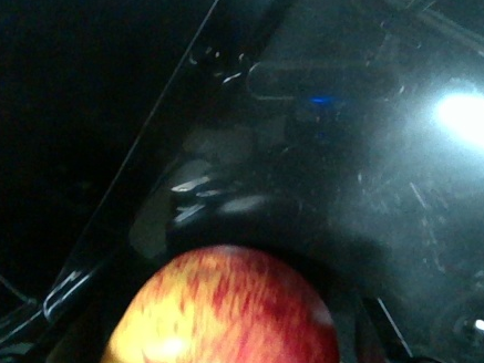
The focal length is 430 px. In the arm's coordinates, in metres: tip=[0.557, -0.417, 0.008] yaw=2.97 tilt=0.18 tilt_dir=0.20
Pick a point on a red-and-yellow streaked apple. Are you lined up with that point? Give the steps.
Red-and-yellow streaked apple: pixel (219, 341)
Going straight down, the gripper lands at: (235, 306)
Error right in the picture ≈ 0.010 m (measured parallel to the ground, though from here the point appears left of the landing spot)
Error up in the picture ≈ 0.024 m (measured parallel to the ground, though from here the point appears below the landing spot)
Picture right, in the arm's axes = (cos(yaw), sin(yaw)) = (cos(2.97), sin(2.97)) = (-0.985, 0.171)
Picture up, in the arm's axes = (-sin(yaw), cos(yaw)) = (-0.171, -0.985)
Move = error right · picture right + error up · picture up = 0.010 · (-0.985, 0.171) + 0.024 · (-0.171, -0.985) = (-0.014, -0.022) m
New position = tip + move = (0.557, -0.417) + (-0.014, -0.022) = (0.543, -0.439) m
Length of the move = √((-0.014)² + (-0.022)²) = 0.026 m
Lined up (within 0.02 m)? 0.026 ≥ 0.02, so no
